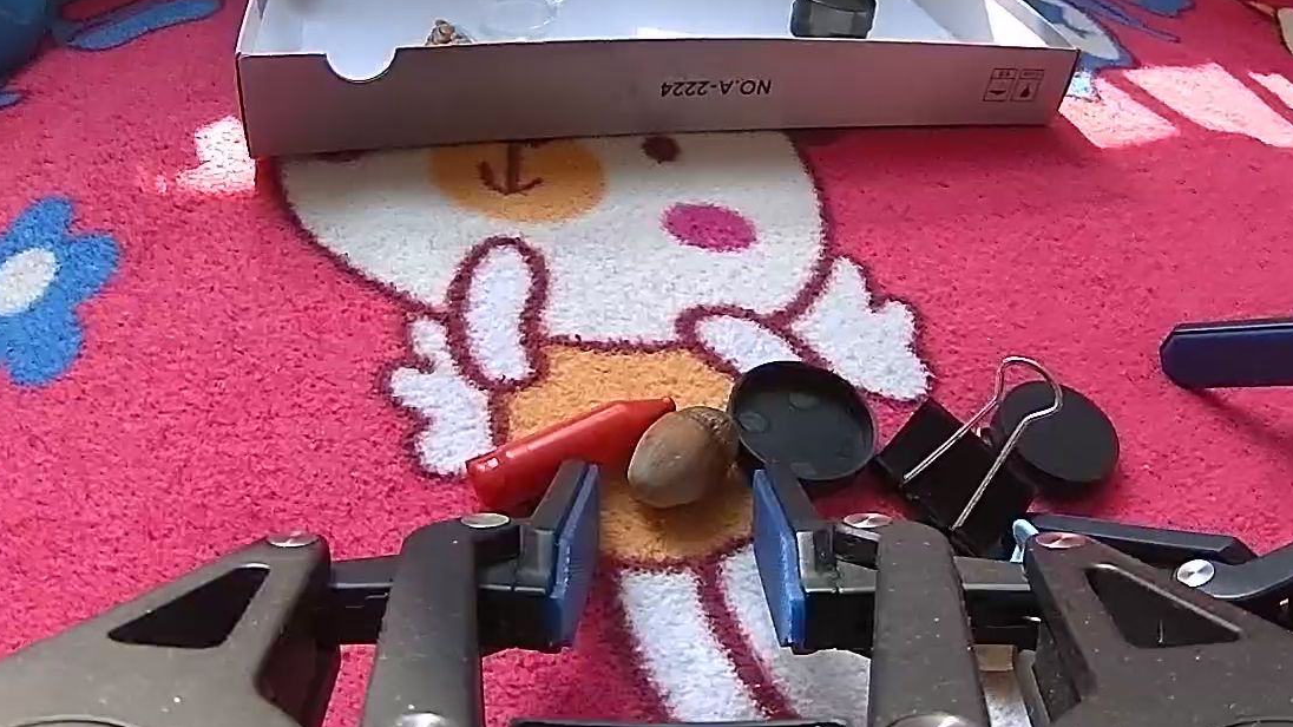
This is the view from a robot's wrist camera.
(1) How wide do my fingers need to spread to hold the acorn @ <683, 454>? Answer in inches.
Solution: 0.7in
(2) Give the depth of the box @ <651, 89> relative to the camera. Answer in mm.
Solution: 271mm
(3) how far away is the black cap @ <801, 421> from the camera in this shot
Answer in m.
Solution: 0.191m
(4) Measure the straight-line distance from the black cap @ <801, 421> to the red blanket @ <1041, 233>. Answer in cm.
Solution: 13.1cm
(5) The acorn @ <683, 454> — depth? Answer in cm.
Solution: 16.9cm
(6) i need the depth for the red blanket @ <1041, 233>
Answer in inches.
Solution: 10.7in
